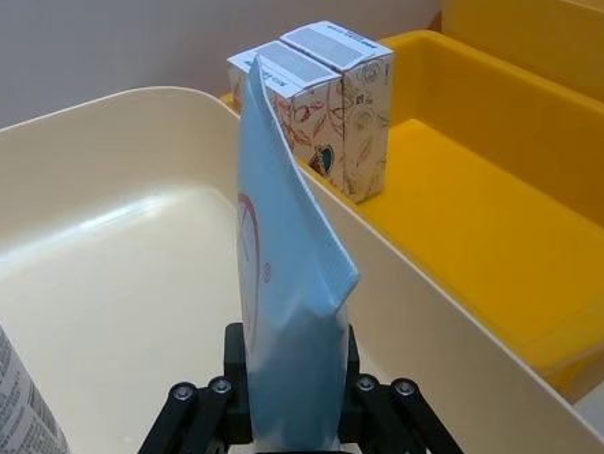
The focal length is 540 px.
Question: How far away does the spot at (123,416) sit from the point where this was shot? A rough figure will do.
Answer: Roughly 25 cm.

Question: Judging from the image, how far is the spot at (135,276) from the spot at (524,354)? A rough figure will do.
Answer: Looks like 22 cm.

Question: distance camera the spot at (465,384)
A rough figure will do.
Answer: 21 cm.

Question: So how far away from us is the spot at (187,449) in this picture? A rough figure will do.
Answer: Close to 13 cm.

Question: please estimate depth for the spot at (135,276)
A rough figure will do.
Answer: I'd estimate 32 cm.

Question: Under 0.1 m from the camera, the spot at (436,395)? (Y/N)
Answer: N

